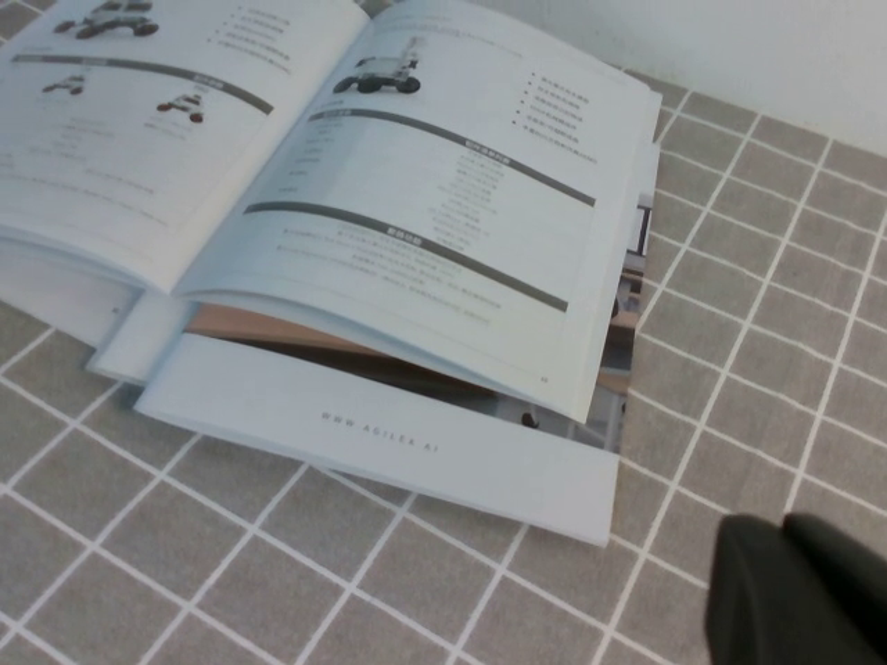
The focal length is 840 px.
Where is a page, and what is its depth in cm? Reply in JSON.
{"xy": [438, 208], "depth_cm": 44.4}
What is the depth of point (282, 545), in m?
0.350
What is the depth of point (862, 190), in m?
0.542
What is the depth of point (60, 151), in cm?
45.9
